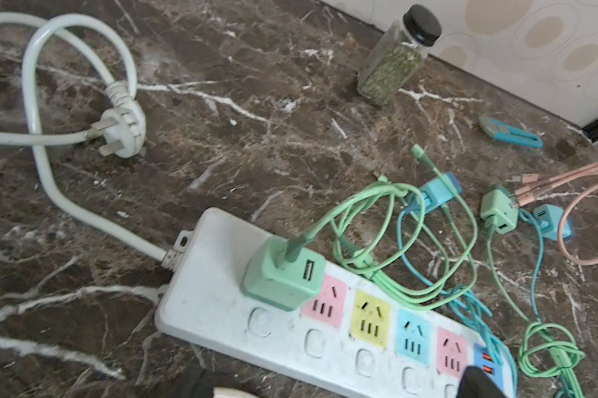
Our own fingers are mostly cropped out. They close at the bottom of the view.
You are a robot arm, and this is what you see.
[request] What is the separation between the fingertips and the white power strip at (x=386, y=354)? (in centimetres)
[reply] 19.8
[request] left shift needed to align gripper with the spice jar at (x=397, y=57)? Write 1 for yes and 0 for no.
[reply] 0
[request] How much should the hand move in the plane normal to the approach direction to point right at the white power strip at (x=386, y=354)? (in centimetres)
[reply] right: 4.3, down: 14.4
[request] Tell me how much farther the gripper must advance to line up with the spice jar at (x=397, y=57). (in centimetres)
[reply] 34.9
